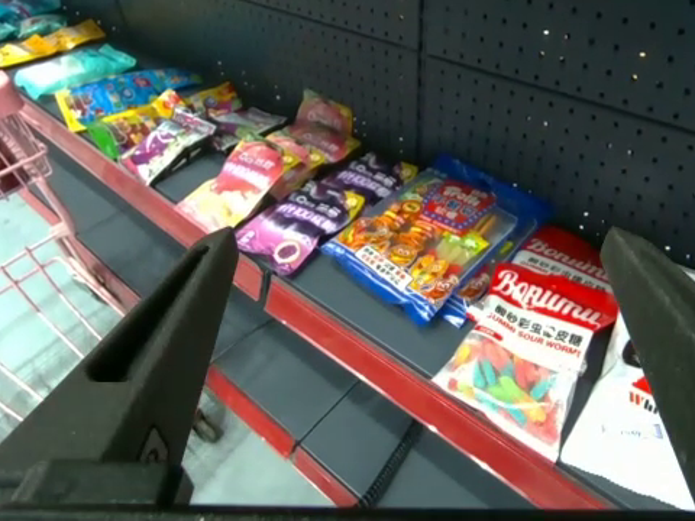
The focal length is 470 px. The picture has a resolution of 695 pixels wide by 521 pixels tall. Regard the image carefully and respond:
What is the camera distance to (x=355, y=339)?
0.515 metres

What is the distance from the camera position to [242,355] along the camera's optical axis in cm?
99.0

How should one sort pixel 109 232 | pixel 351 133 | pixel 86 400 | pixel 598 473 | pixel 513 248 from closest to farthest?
pixel 86 400 < pixel 598 473 < pixel 513 248 < pixel 351 133 < pixel 109 232

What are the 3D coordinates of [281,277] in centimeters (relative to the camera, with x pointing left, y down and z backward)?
(7.7, 2.1, -57.8)

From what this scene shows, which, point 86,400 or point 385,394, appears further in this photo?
point 385,394

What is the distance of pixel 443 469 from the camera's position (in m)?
0.793

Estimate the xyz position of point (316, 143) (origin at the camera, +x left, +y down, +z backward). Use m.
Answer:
(0.047, -0.180, -0.750)

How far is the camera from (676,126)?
17.61 inches

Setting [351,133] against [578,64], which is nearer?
[578,64]

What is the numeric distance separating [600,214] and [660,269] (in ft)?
1.694

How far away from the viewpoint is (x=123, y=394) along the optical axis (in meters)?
0.077

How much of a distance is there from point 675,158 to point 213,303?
52.1cm

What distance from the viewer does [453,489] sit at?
2.530ft

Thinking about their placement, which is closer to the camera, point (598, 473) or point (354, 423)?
point (598, 473)

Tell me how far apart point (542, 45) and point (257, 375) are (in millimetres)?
755

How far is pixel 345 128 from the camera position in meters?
0.781

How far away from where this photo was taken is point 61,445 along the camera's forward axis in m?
0.070

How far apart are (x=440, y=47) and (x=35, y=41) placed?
3.346 ft

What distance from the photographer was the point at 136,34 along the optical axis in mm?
1101

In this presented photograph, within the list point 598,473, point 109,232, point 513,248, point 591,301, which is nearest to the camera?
point 598,473

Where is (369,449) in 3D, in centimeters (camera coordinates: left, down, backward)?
(-4.1, 33.2, -83.3)

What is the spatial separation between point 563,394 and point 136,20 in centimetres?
112.3
